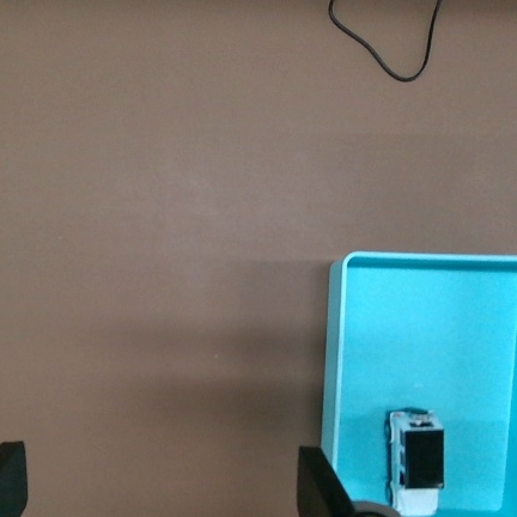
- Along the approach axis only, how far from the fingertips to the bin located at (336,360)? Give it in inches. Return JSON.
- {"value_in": 12.3}
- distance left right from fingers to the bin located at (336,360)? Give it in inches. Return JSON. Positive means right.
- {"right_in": 6.3}
